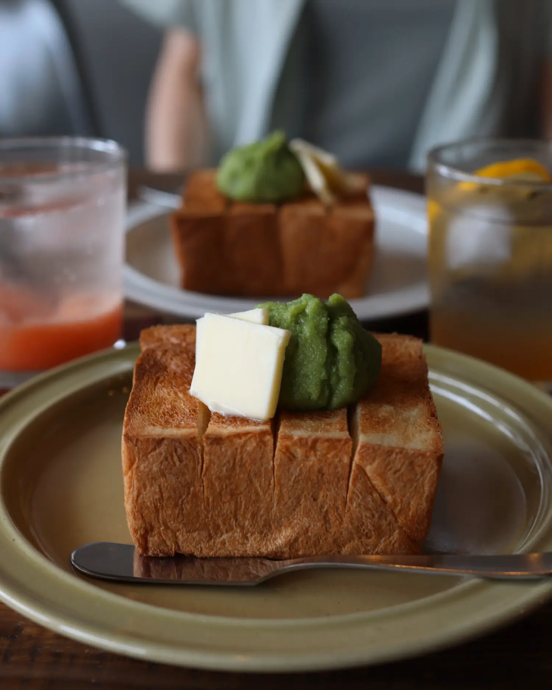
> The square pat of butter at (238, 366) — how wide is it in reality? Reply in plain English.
A gripper closing on the square pat of butter at (238, 366) needs an opening of about 3.5 cm.
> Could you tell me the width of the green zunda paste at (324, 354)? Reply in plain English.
To fit around the green zunda paste at (324, 354), the fingers should spread 4.3 cm.
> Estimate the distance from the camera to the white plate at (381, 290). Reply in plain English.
The distance from the camera to the white plate at (381, 290) is 68.2 cm.
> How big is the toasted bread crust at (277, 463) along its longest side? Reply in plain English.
A ruler laid along the toasted bread crust at (277, 463) would read about 11.4 cm.
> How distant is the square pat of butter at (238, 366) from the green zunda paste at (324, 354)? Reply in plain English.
The distance from the green zunda paste at (324, 354) to the square pat of butter at (238, 366) is 3.1 cm.
